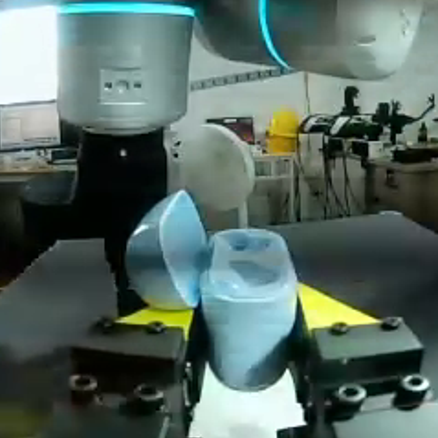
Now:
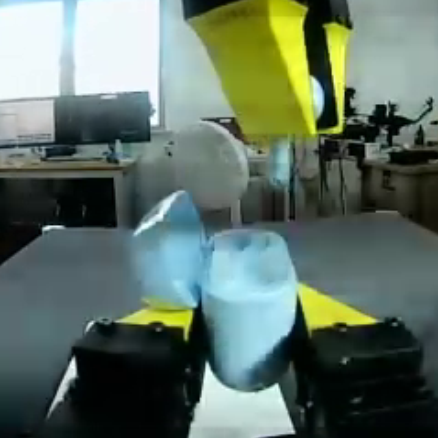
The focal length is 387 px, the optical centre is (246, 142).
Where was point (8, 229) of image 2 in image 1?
[16, 235]
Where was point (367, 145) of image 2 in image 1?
[370, 144]
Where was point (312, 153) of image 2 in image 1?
[316, 151]
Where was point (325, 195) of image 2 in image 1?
[330, 193]
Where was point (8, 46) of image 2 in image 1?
[11, 51]
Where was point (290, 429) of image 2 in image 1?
[303, 422]
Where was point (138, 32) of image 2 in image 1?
hidden
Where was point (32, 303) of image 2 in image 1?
[52, 310]
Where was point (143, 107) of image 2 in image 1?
hidden
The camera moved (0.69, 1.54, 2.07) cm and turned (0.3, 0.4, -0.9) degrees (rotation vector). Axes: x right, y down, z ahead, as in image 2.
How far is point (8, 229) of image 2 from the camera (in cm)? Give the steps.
In image 1: (16, 235)
Lens distortion: too large to triangulate
Depth ≈ 247.1 cm
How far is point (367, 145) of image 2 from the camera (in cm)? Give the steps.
In image 1: (370, 144)
Lens distortion: too large to triangulate
Depth ≈ 187.2 cm
